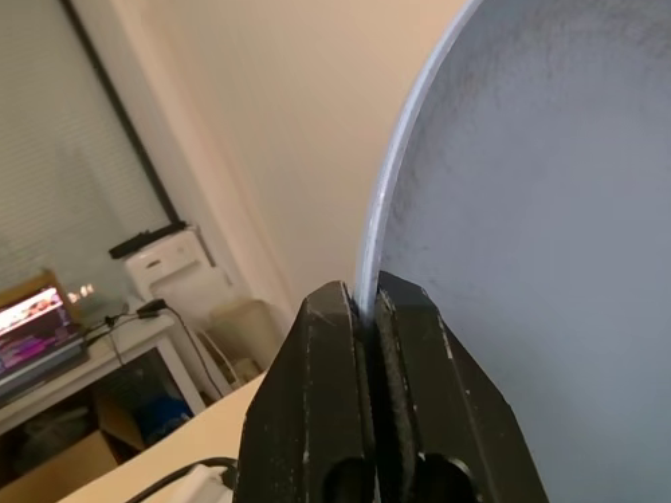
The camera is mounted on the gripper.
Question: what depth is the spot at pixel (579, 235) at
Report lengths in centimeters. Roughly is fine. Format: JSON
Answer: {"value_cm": 13}

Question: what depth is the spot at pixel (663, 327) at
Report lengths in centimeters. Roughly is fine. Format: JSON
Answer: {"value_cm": 15}

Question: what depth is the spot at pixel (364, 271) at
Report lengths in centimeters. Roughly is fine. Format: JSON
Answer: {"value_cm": 9}

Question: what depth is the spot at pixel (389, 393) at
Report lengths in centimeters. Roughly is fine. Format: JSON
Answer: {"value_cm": 7}

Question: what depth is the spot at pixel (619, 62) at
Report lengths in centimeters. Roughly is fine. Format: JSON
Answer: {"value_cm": 14}

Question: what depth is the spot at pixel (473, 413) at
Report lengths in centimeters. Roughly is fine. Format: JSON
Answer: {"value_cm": 7}

